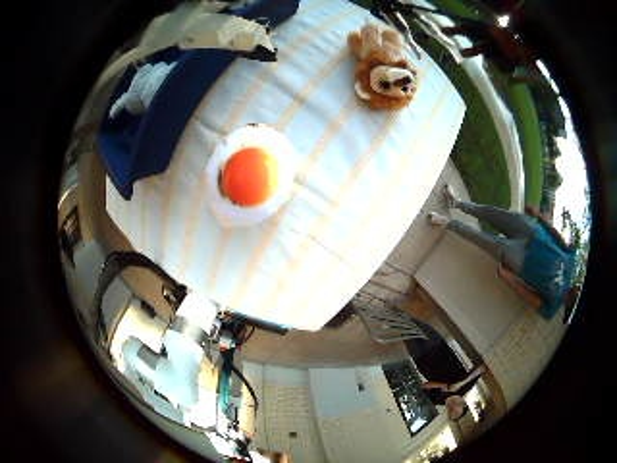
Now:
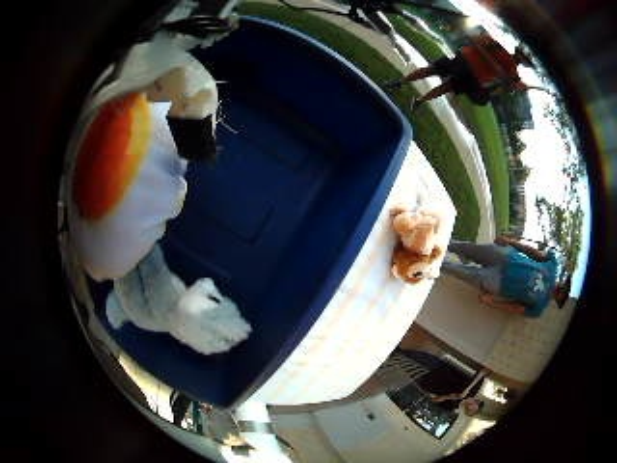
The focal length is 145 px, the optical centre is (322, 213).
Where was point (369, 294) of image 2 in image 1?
[326, 111]
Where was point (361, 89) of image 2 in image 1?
moved
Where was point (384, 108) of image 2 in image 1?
moved
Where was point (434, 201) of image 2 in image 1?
[423, 65]
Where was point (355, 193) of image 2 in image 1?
out of view
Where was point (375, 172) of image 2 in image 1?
out of view
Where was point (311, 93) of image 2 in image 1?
out of view
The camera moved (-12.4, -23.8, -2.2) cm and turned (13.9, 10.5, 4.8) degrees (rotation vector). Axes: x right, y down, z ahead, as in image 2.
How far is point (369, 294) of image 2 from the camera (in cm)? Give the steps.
Same point in image 1: (326, 111)
Lens distortion: too large to triangulate
Depth by eye: about 22.7 cm
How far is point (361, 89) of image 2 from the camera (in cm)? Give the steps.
Same point in image 1: it moved, so can't triangulate
Depth by eye: about 9.3 cm
